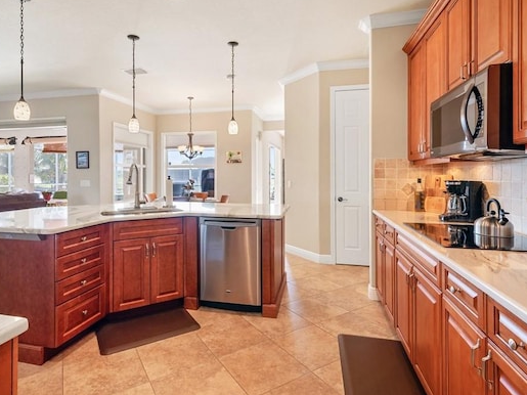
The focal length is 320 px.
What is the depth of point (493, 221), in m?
1.589
